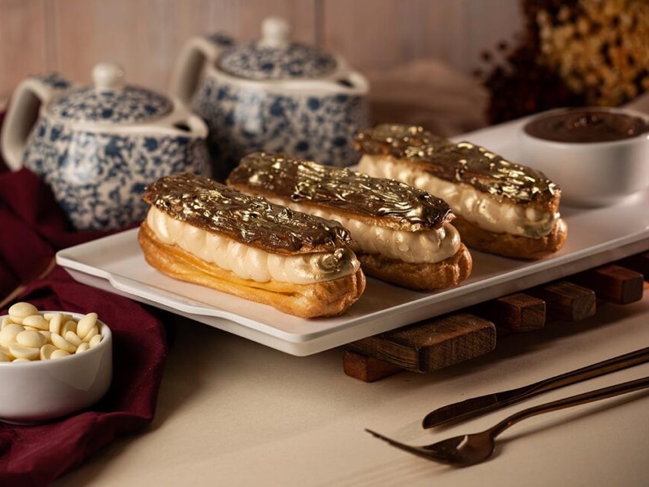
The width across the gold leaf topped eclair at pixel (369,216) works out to 37 mm.
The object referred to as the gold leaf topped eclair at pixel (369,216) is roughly 122 mm long.
